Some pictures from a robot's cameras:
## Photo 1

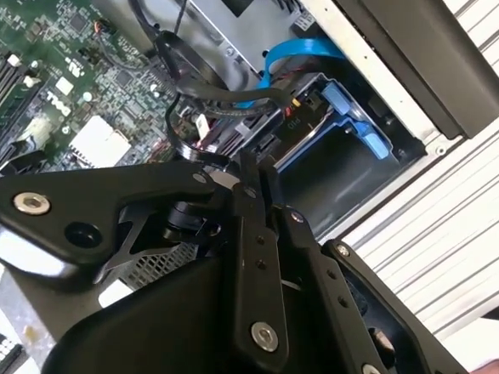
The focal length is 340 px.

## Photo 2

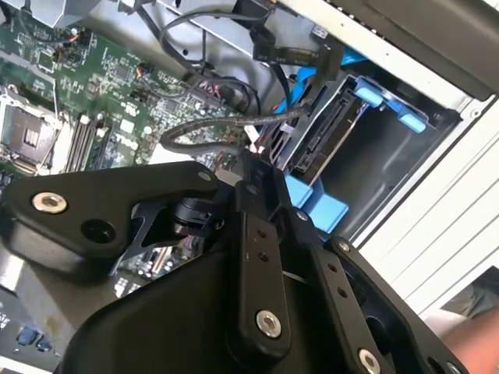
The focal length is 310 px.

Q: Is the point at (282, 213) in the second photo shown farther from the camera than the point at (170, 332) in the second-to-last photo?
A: yes
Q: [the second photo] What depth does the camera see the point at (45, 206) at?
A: approx. 67 mm
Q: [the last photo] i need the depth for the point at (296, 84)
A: approx. 225 mm
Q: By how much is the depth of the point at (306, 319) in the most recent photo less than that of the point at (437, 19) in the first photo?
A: 74 mm
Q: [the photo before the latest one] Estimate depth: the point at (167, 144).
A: approx. 325 mm
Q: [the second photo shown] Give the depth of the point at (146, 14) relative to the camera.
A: approx. 295 mm
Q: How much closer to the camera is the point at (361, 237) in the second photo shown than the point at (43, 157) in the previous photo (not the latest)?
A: 107 mm
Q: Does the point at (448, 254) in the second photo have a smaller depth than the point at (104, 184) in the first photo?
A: no
